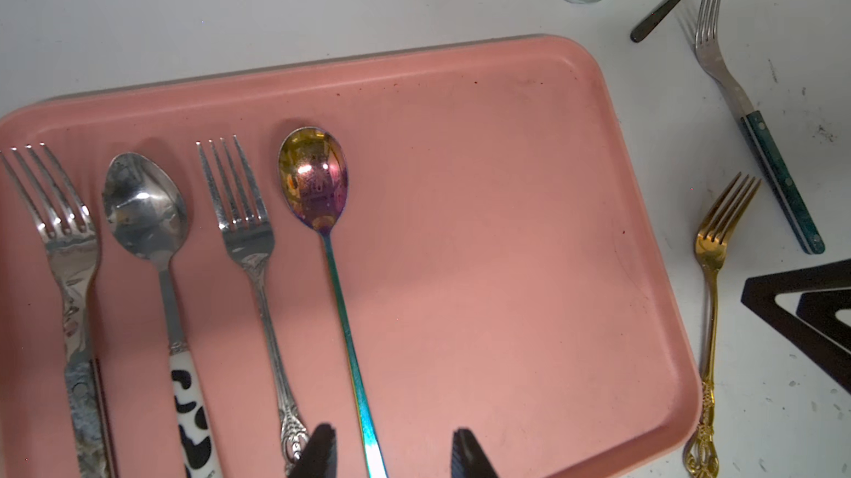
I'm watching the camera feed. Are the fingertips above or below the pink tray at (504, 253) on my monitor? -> Below.
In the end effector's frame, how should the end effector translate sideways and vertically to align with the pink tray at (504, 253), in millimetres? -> Right 70 millimetres, down 33 millimetres.
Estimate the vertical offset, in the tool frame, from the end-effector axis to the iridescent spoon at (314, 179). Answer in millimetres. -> Up 20 millimetres.
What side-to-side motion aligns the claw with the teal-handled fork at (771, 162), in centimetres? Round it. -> Right 30 centimetres.
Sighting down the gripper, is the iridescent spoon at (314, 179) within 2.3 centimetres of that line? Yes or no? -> No.
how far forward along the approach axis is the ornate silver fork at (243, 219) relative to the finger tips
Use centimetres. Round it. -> 13 centimetres.
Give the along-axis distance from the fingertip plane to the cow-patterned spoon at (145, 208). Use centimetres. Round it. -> 11 centimetres.
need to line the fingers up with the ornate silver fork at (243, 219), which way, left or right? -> Left.
